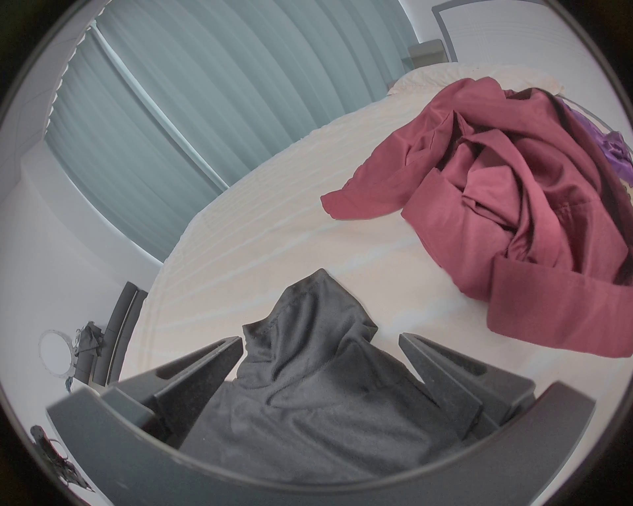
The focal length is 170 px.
Operator: How far is the point at column 365, row 178 from where the picture was taken?
Robot: 0.248 metres
Operator: Depth to the point at column 326, row 183, please.
Robot: 0.325 metres
Operator: Looking at this photo, is the point at column 218, row 120 farther from the camera than the point at column 272, row 206?
Robot: yes
Operator: How far do you reckon the point at column 365, row 178 is from the point at column 326, row 183?
Robot: 0.098 metres
Operator: Need depth of the point at column 368, row 400 from the camera.
Robot: 0.092 metres
